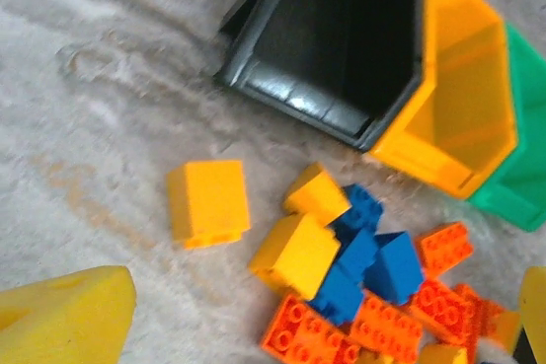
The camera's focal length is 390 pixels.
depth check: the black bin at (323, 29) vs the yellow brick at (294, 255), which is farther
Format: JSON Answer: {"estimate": "black bin"}
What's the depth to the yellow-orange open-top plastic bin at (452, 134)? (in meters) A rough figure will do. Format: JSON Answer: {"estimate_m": 0.37}
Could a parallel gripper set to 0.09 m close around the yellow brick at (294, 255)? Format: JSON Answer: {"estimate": true}
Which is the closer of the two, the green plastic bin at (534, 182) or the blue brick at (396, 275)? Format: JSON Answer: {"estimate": "blue brick"}
